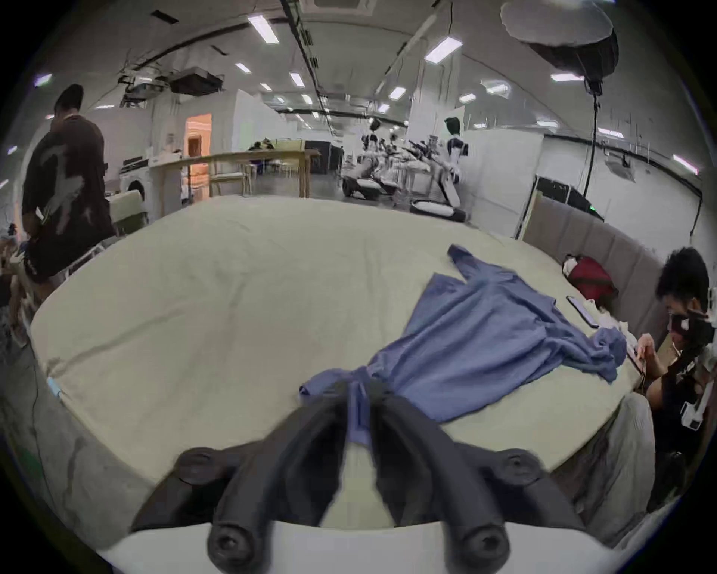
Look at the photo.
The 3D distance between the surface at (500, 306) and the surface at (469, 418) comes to 10.1 inches.
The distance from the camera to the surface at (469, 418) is 7.1 inches.
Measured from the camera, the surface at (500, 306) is 14.0 inches away.
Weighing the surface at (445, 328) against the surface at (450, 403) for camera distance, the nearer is the surface at (450, 403).
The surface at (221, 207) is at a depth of 30.5 inches.
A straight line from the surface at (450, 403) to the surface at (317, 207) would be 34.4 inches long.
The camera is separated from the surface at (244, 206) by 31.8 inches.
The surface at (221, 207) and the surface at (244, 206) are 4.3 inches apart.
